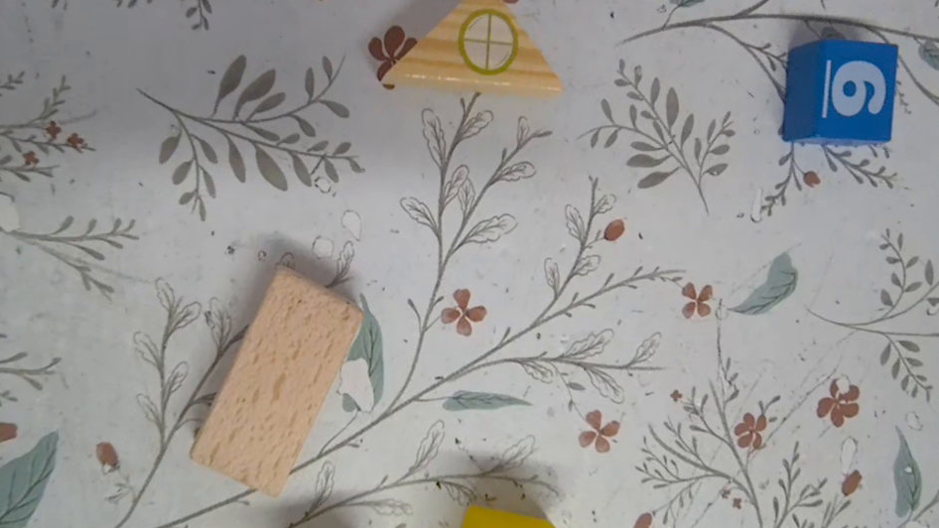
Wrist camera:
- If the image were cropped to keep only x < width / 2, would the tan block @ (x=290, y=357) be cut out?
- no
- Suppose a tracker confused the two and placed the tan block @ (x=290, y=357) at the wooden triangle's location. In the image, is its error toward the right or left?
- right
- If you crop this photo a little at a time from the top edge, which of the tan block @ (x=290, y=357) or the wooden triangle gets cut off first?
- the wooden triangle
